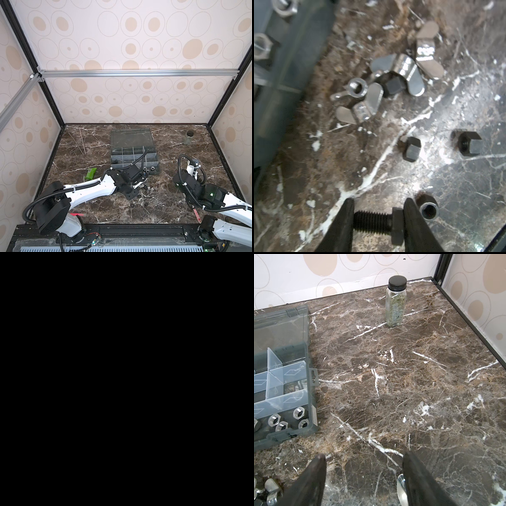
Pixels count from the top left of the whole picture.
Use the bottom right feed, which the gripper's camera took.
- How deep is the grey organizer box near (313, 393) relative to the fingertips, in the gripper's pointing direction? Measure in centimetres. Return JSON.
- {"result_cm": 18.0}
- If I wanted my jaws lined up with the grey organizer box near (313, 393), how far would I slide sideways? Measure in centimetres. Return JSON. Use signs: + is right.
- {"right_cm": -10.1}
